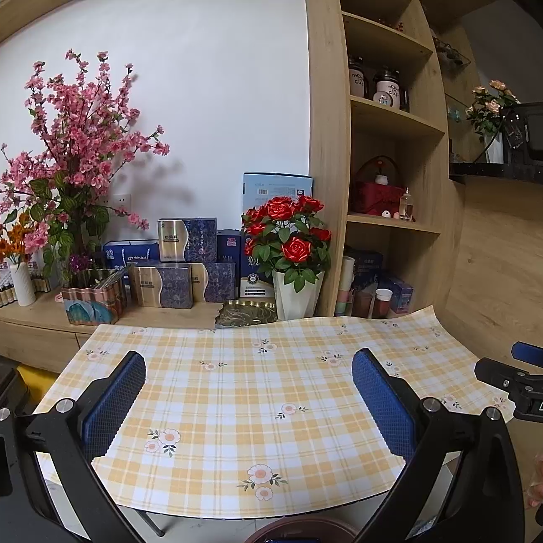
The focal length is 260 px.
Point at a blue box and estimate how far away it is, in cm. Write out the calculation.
Pixel: (214, 280)
Endpoints: (212, 262), (213, 302)
Size in the image = √((213 - 212)² + (302 - 262)²) = 40 px
True size ≈ 15.9 cm
Distance = focal length · true size / size in the image = 260 · 15.9 / 40 = 103.3 cm
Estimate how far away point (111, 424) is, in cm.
7.3
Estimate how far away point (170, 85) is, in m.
0.848
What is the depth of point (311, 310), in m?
0.839
